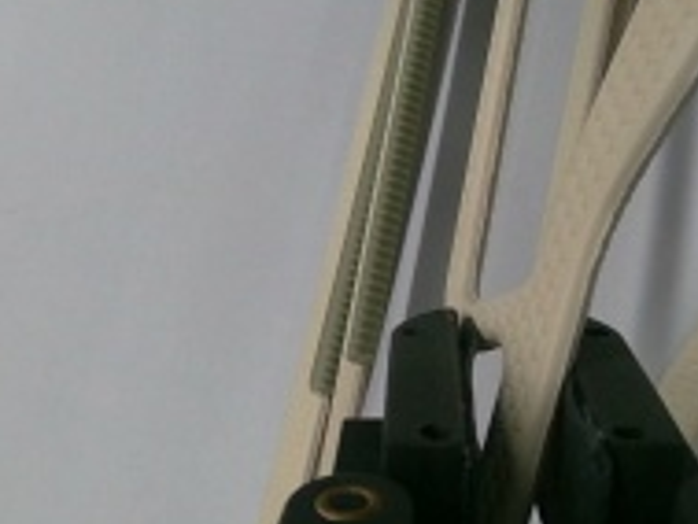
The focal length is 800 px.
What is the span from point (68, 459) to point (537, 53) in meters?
0.178

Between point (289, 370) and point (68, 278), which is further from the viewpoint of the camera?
point (68, 278)

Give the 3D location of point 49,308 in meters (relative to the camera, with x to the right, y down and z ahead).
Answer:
(-0.100, 0.016, 0.279)

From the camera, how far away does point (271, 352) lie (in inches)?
7.97

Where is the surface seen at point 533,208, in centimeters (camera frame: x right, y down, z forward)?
(3.9, -1.1, 16.6)

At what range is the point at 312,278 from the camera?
0.201m

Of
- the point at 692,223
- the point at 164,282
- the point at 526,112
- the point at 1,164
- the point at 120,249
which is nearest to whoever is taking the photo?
the point at 692,223

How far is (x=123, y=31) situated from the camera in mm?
304

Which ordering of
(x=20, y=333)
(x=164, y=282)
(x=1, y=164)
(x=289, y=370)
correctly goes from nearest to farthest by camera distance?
(x=289, y=370) < (x=164, y=282) < (x=20, y=333) < (x=1, y=164)

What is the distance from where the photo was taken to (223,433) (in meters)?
0.205

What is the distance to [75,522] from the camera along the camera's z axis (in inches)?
9.20

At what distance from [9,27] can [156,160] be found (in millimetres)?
156

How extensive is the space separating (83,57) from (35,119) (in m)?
0.034

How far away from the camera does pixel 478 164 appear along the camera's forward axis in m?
0.169

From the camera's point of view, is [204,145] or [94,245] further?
[94,245]

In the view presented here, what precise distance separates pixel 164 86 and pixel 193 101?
1.9 cm

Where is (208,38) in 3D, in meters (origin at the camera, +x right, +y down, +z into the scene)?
(-0.044, -0.070, 0.265)

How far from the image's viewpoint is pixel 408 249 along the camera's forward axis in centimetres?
18.5

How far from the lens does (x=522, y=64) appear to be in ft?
0.586

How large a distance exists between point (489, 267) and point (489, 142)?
1.04 inches

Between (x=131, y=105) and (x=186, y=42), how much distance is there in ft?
0.099

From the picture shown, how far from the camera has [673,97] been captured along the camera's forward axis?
0.068 metres

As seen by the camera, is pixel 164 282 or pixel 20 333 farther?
pixel 20 333
